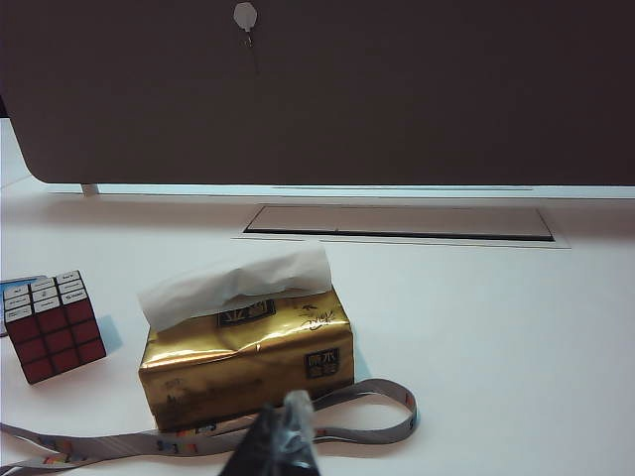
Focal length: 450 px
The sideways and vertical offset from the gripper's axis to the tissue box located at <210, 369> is 6.3 centimetres left and 13.5 centimetres down.
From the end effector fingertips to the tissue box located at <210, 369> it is 20.0 centimetres.
